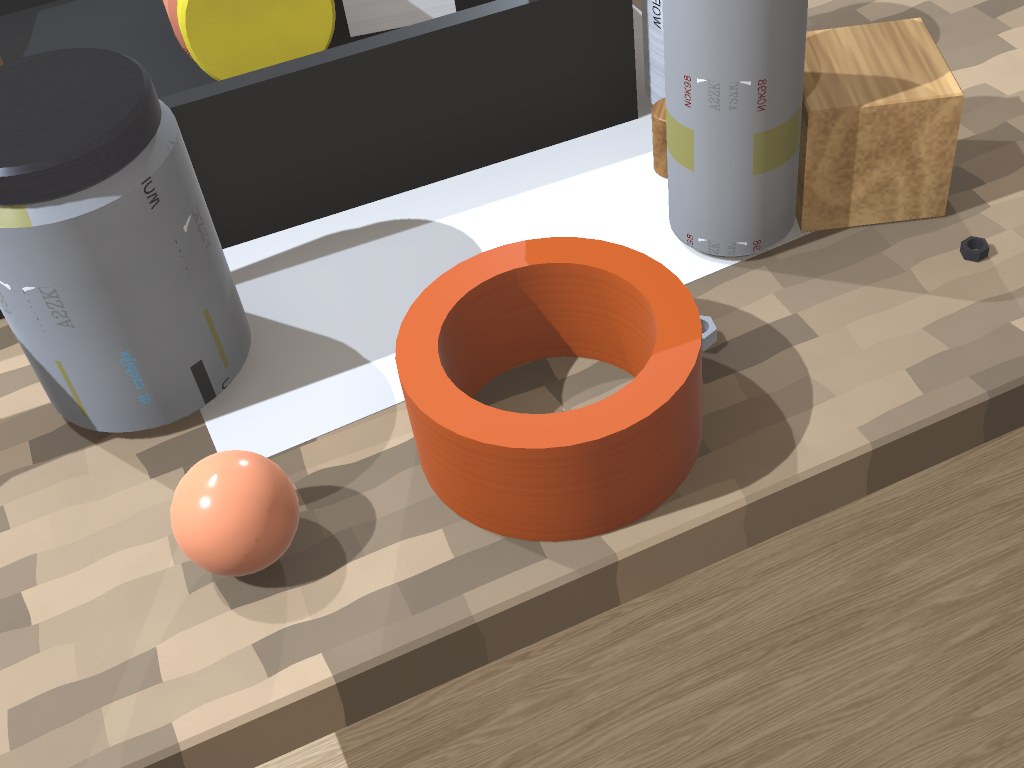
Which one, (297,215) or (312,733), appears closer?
(312,733)

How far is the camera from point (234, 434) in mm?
479

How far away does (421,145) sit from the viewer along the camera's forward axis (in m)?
0.565

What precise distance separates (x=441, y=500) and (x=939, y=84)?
0.829 feet

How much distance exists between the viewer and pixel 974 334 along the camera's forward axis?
0.472 m

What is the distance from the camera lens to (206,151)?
0.529 meters

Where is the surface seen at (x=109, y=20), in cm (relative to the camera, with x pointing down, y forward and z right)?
(-21.3, 72.6, -23.6)

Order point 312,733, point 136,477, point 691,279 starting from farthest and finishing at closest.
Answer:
point 691,279 → point 136,477 → point 312,733

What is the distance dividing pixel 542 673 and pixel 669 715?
0.391ft

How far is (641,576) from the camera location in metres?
0.431

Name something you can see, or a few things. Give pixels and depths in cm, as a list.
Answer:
- jar (110,246): 42.1 cm

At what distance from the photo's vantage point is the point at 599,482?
1.331ft

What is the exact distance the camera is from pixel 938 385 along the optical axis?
45.6 cm

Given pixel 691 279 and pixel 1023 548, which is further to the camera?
pixel 1023 548

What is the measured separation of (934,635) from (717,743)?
220 millimetres

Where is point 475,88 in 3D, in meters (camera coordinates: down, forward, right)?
(-0.132, 0.555, -0.016)

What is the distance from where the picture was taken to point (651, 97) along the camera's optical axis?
0.593 m

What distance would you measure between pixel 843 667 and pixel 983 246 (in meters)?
0.658
